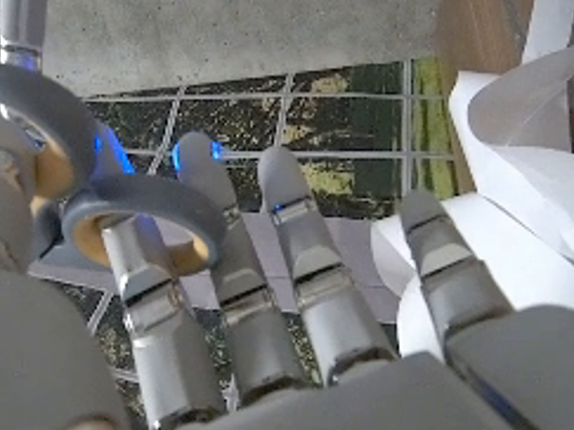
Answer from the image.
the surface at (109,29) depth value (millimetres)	988
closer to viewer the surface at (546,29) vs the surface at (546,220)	surface at (546,220)
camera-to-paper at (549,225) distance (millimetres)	415
